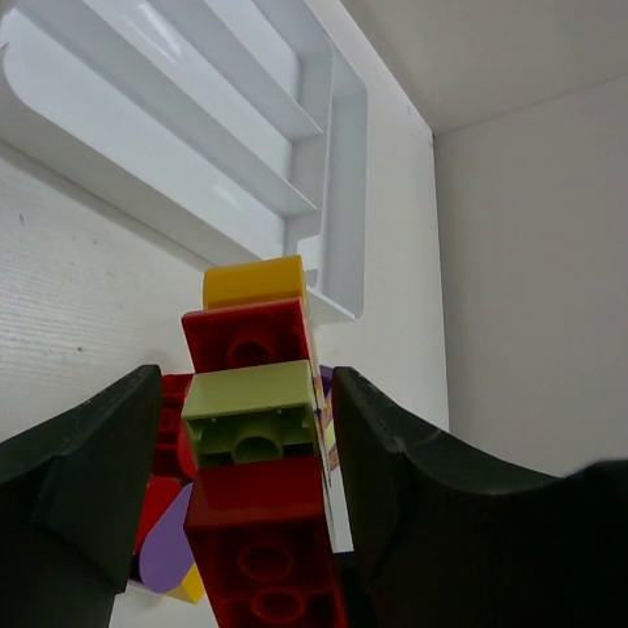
Q1. Suppose you skip the red lego seen at (258, 535) except when it is nearer the camera than the purple rounded brick seen at (168, 561). Do you skip the red lego seen at (258, 535)?
(a) no (b) yes
A1. a

Q2. With +z pointing forward from the camera, does the red lego seen at (258, 535) have the lesser z coordinate compared with the purple rounded brick seen at (168, 561)?
(a) no (b) yes
A2. b

Q3. Which side of the image centre is crowded by the purple rounded brick seen at (168, 561), right or left?
(a) right (b) left
A3. b

